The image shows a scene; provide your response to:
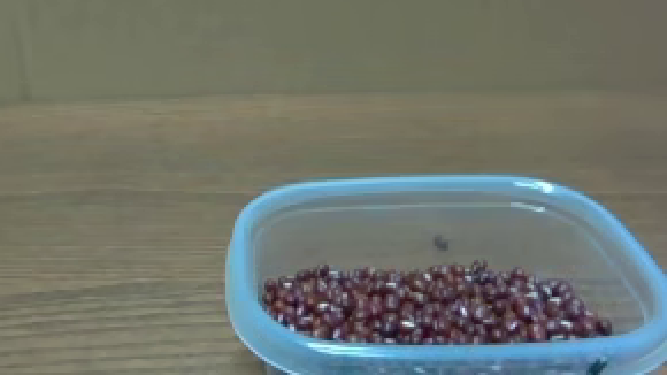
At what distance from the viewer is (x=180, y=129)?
1.848 feet

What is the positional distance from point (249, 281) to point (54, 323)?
138mm

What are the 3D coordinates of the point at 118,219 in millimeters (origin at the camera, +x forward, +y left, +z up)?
(449, 133, -20)

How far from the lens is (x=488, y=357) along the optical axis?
0.260 m

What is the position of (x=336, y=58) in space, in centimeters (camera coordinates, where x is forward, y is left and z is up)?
(62.1, -0.1, 10.5)

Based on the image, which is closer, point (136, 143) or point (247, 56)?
point (136, 143)

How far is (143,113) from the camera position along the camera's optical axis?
0.587 m

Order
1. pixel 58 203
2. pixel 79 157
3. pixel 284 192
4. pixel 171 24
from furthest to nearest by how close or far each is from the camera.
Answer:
pixel 171 24
pixel 79 157
pixel 58 203
pixel 284 192

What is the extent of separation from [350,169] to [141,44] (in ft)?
0.689

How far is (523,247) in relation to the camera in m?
0.363

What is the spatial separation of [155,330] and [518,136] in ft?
1.038

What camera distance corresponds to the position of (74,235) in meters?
0.431

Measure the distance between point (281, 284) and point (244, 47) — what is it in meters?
0.313

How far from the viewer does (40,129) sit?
0.556 meters

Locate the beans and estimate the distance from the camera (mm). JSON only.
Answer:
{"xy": [433, 302], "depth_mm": 329}

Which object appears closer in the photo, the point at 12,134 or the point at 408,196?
the point at 408,196

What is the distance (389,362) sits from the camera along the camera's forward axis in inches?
10.08

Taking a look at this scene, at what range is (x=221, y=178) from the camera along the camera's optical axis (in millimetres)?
501
